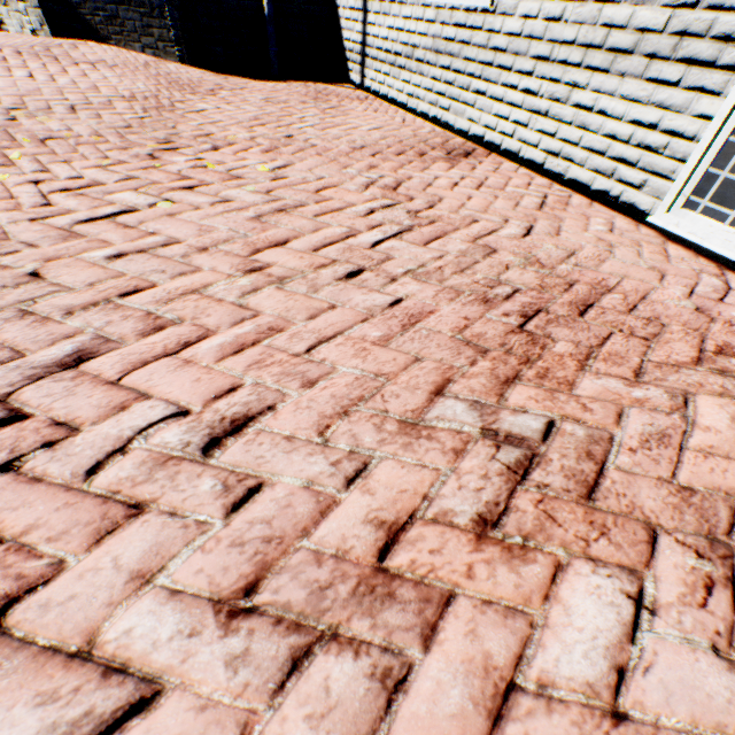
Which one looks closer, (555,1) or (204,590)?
(204,590)

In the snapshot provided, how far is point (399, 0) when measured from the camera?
4.34 metres

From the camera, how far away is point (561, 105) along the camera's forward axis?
2.99 metres

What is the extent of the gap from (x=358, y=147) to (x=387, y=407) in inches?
123

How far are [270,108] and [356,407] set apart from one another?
4.40m

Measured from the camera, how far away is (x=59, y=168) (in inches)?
98.9

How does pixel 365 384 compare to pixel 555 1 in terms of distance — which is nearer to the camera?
pixel 365 384

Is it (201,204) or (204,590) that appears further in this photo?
(201,204)

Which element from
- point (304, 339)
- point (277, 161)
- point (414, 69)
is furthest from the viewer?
point (414, 69)

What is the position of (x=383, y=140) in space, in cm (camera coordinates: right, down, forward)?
(16, -232, 375)

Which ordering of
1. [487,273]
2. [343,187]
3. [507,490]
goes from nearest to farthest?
1. [507,490]
2. [487,273]
3. [343,187]

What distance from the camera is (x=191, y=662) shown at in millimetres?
793

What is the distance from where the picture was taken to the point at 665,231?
2.80 meters

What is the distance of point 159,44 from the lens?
17.3 feet

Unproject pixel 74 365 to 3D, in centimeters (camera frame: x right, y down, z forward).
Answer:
(-107, -1, 134)

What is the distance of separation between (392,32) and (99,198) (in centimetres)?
439

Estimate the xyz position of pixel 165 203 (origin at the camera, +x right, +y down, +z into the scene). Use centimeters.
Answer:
(-126, -102, 229)

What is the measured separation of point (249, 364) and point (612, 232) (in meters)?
2.69

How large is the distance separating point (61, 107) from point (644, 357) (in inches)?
197

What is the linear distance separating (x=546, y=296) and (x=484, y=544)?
141 cm

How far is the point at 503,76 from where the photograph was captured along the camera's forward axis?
3383 mm

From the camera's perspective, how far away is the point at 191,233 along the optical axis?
207cm

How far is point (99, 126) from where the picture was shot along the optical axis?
317 centimetres
